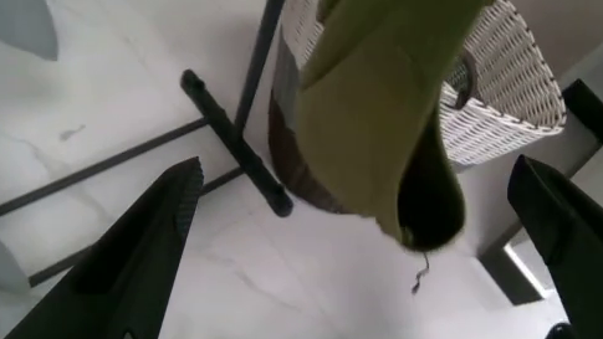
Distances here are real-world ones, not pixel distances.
> How far are pixel column 372, row 250 and pixel column 187, row 20 from each other? Reply in plain English.
That's roughly 0.745 metres.
> How far away does pixel column 265, row 286 sit from the point where this was shot? Reply in plain English.
Estimated at 0.819 metres.
> how far away is pixel column 555, row 145 from the camera in this shot
Reply in plain English.
1.336 metres from the camera.
> What's the camera depth reading for pixel column 499, row 283? Reply in plain English.
Somewhere near 0.986 metres.
> how far away is pixel column 187, row 20 from the camera in this shot
Reply in plain English.
Roughly 1.066 metres from the viewpoint.
> From where this photo was taken, how far away is pixel column 372, row 250? Reply in plain English.
Depth: 0.928 metres.
> between pixel column 583, row 127 and pixel column 87, row 62 which is further from camera
Reply in plain English.
Pixel column 583, row 127 is the more distant one.
> Between pixel column 555, row 145 and pixel column 583, row 127, what's the distance? Reply in plain English.
About 0.218 metres.
